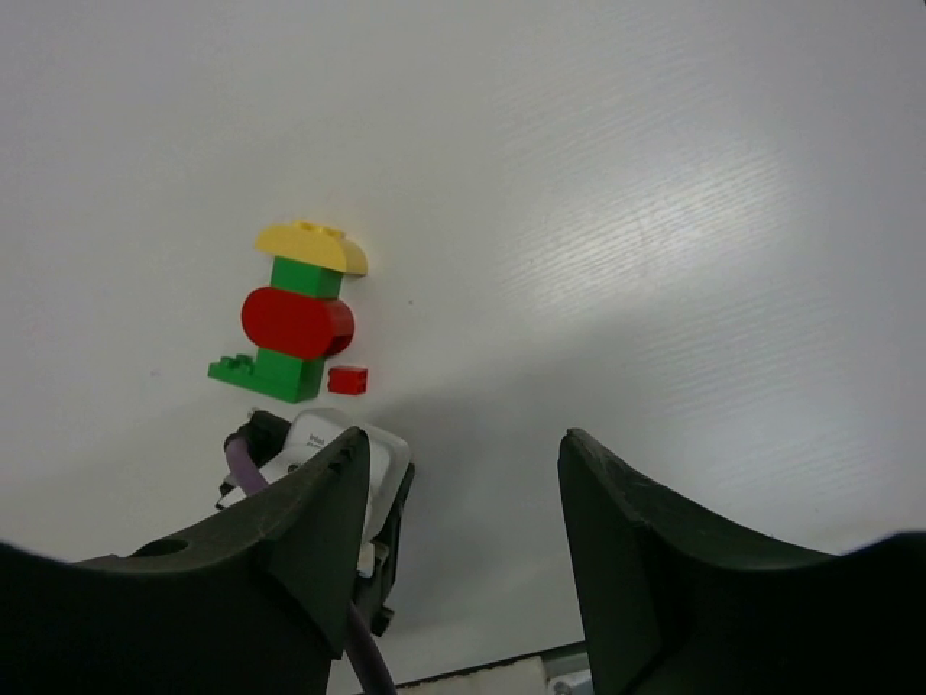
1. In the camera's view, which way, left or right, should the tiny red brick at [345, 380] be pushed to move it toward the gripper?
right
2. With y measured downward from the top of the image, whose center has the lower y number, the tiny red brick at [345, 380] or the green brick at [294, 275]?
the green brick
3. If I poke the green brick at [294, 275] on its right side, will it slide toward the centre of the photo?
no
